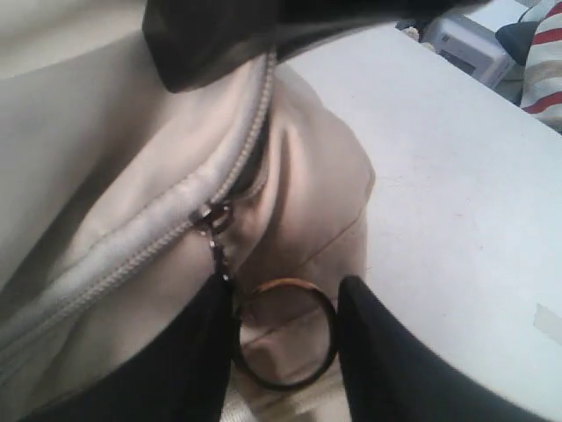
<question>Distance of the spot at <428, 339> from the lens (centimetres)?</question>
<answer>Looks like 27.0cm.</answer>
<question>The spot at <409, 286> or the spot at <385, 374>, farther from camera?</question>
<answer>The farther one is the spot at <409, 286>.</answer>
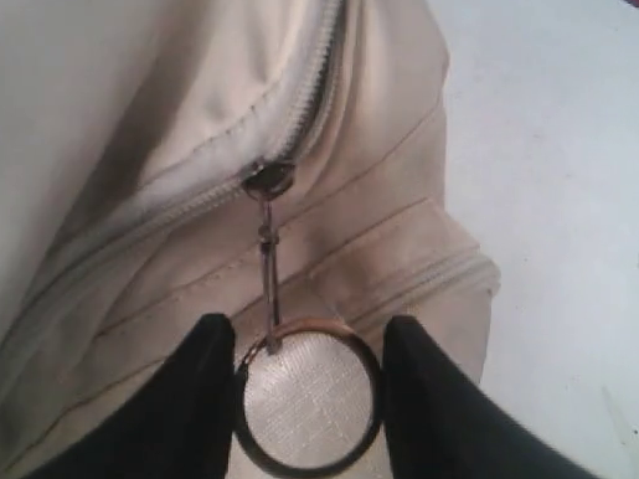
<question>Distance of the spot at <545, 215> from the lens (centimetres)?</question>
<answer>Looks like 33.8cm.</answer>
<question>The spot at <482, 355> or the spot at <495, 160>, farther from camera?</question>
<answer>The farther one is the spot at <495, 160>.</answer>
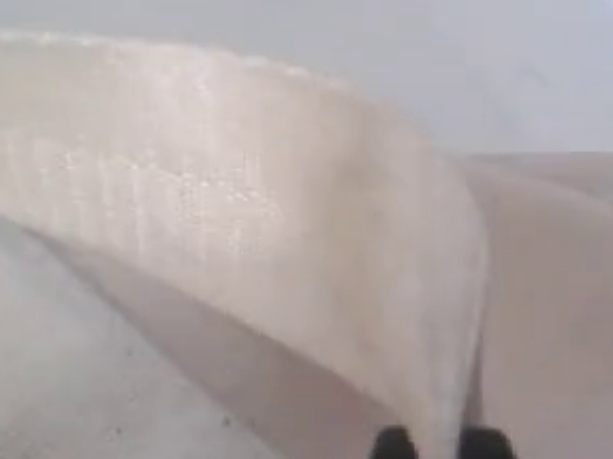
<question>Distance of the spot at <231, 3> from the lens (centimetres)?</question>
<answer>Looks like 35.6cm.</answer>
<question>The spot at <528, 109> or the spot at <135, 28>, farther from camera?</question>
<answer>The farther one is the spot at <528, 109>.</answer>
